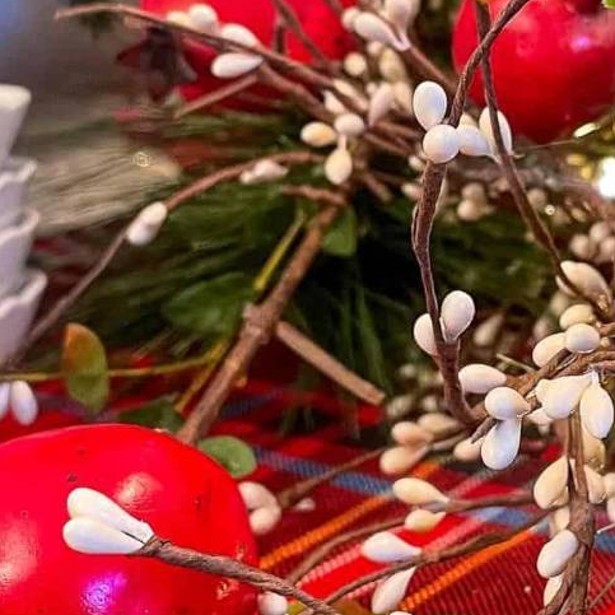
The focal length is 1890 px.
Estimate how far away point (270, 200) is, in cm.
56.6
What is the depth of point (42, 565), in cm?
36.5
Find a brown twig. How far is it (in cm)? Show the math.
Position in the image: (259, 325)
Edges: (186, 441), (339, 196)
Apparent span = sqrt((339 - 186)^2 + (441 - 196)^2) = 289 px
Actual span: about 7.2 cm
Depth = focal length * actual span / apparent span = 1890 * 7.2 / 289 = 47.1 cm
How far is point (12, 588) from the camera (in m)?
0.364
